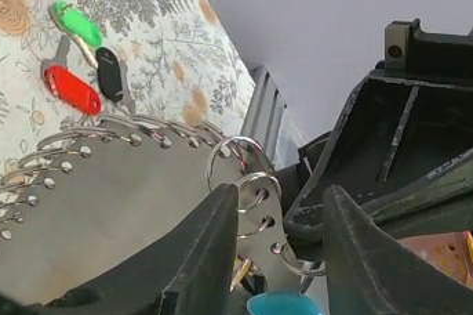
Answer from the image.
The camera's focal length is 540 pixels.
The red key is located 0.251 m from the end effector's fingertips.
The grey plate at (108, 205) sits 0.186 m from the camera.
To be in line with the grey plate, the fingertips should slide 0.059 m left.
